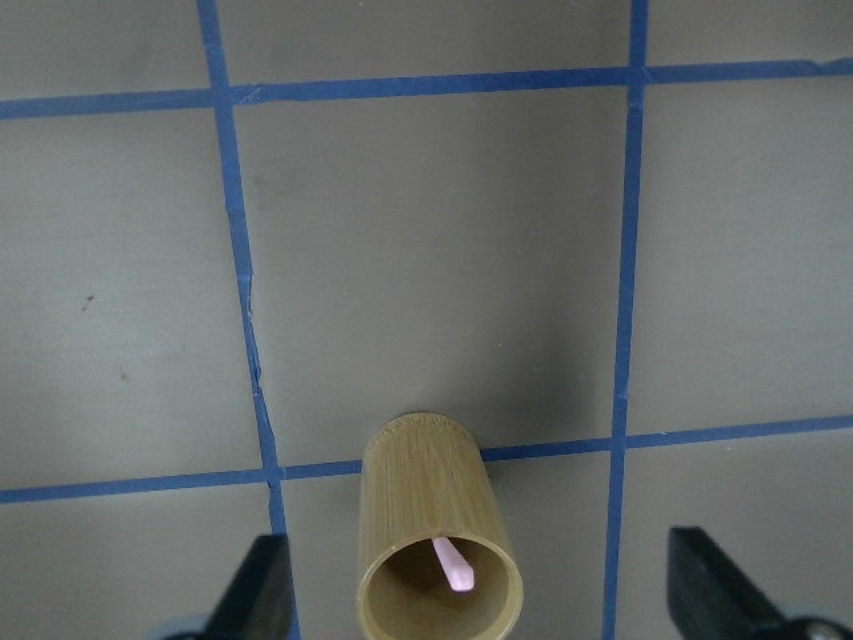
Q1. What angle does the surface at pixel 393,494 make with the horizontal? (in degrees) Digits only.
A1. 90

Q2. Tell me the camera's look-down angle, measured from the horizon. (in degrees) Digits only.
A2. 72

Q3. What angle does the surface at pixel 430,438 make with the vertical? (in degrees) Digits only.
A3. 0

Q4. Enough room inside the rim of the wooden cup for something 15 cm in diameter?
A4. No

